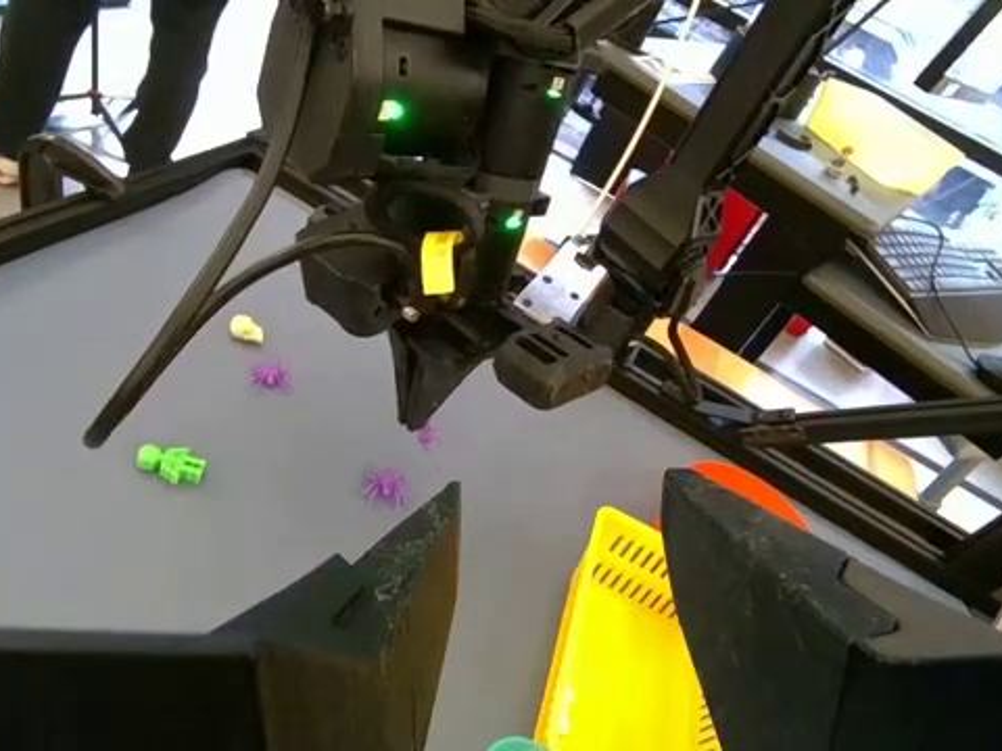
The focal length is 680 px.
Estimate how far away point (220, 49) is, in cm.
280.5
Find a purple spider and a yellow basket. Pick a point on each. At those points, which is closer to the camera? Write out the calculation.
Purple spider: pixel (383, 482), depth ≈ 42.3 cm
Yellow basket: pixel (902, 155), depth ≈ 90.3 cm
Compare the depths: 42.3 < 90.3
Closer to the camera: purple spider
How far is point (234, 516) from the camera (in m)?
0.370
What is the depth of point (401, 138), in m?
0.245
